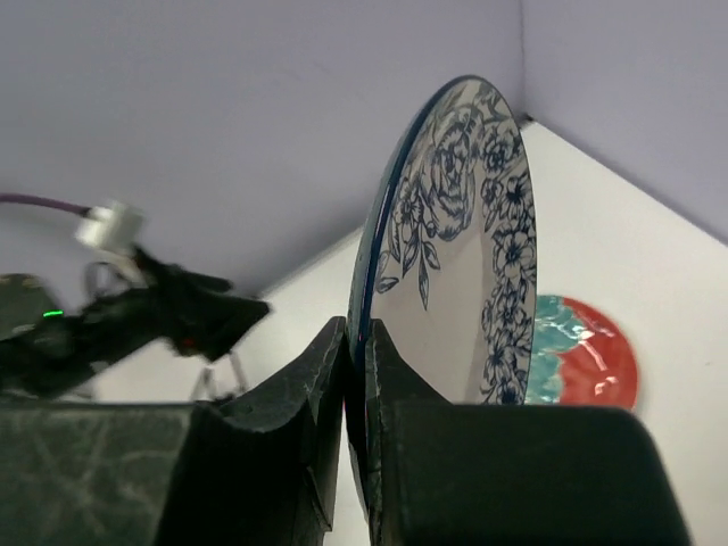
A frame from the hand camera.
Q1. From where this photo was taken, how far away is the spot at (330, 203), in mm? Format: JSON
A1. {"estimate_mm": 813}

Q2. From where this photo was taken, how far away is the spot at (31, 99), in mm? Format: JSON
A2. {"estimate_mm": 513}

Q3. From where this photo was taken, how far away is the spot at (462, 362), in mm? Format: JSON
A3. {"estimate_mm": 214}

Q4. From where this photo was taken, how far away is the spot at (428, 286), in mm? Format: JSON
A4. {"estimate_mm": 183}

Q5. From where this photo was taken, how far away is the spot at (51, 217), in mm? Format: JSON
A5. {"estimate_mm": 619}

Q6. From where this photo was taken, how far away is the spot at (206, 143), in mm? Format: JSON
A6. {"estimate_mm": 643}

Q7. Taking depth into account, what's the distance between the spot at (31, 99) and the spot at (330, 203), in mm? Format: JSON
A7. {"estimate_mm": 444}

